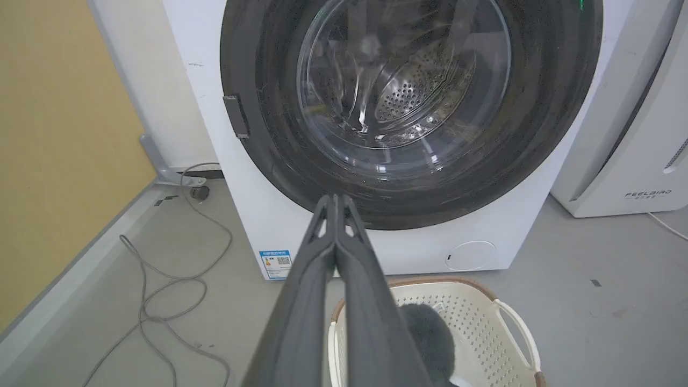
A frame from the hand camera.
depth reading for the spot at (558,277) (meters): 0.637
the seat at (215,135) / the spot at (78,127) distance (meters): Not in this picture
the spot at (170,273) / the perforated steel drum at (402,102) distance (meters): 0.776
